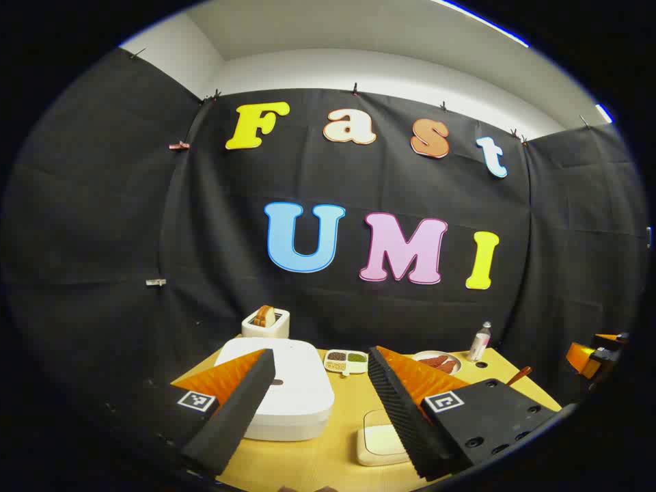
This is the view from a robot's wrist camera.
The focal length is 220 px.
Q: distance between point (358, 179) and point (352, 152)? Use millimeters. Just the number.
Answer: 144
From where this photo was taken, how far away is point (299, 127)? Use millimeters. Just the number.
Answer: 863
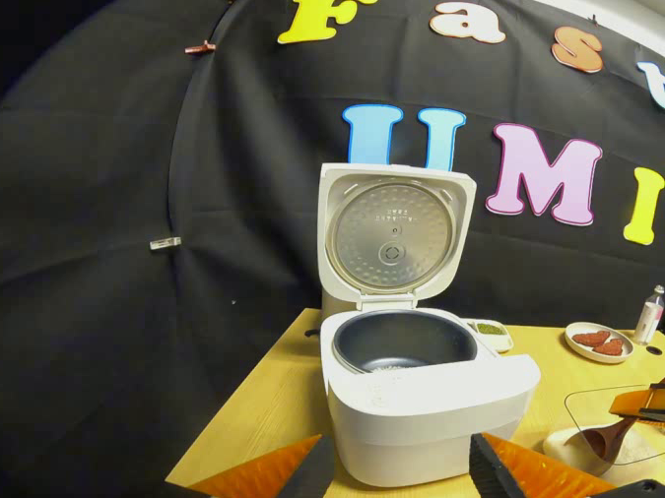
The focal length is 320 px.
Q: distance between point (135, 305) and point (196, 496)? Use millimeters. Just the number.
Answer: 826
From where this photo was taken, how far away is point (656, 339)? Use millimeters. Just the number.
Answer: 547
